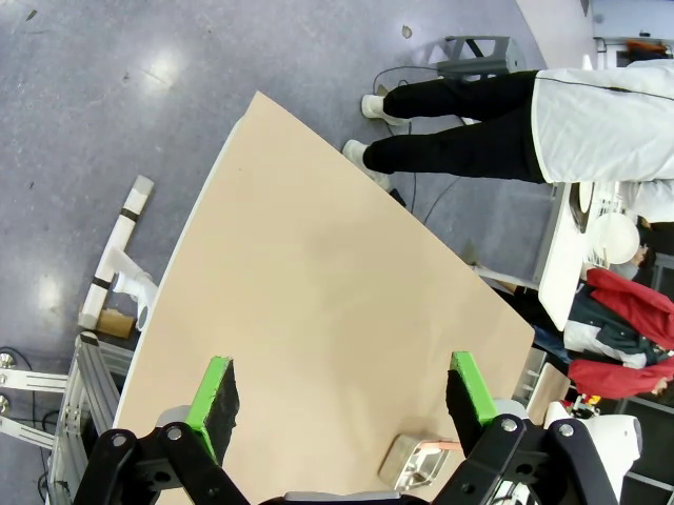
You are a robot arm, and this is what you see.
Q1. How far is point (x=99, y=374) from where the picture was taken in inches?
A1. 29.8

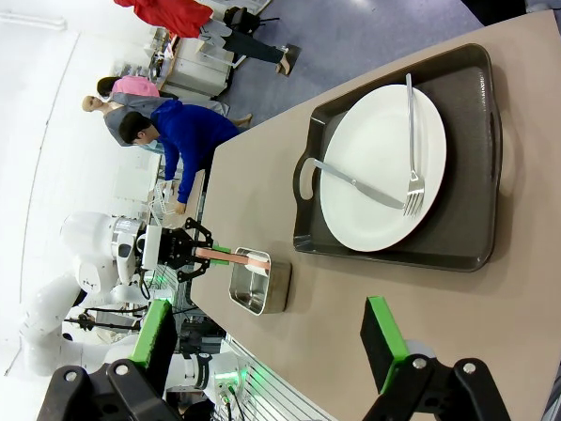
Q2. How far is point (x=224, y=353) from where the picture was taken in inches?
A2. 44.1

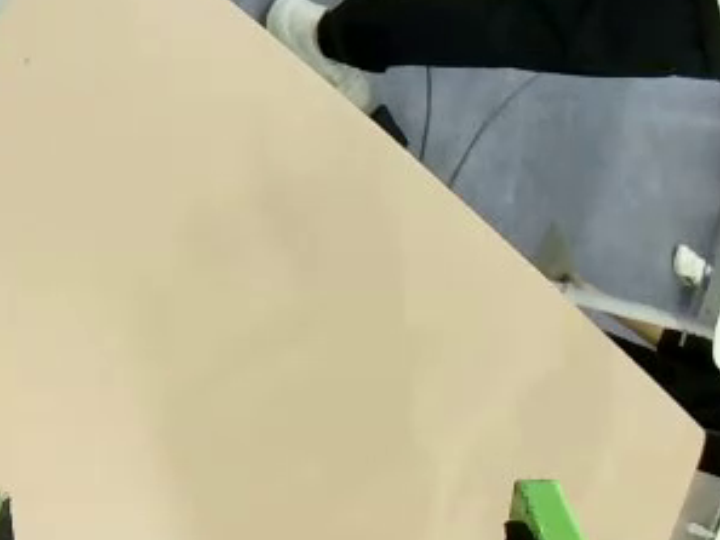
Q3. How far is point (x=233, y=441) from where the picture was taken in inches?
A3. 20.3

